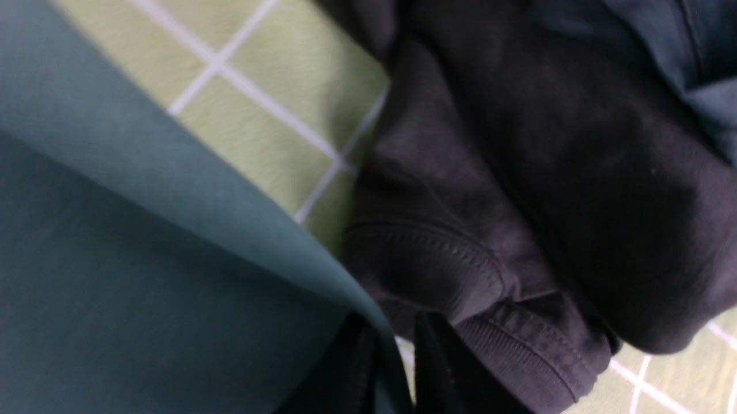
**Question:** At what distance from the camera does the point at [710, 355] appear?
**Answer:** 22.9 cm.

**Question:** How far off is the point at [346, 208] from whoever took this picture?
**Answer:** 16.8 cm.

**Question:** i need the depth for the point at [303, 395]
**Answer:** 8.2 cm.

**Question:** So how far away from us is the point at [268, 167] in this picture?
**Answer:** 15.6 cm.

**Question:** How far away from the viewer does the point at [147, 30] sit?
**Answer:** 14.7 cm.

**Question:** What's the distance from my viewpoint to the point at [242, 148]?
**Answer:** 15.3 cm.

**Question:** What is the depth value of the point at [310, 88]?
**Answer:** 16.4 cm.

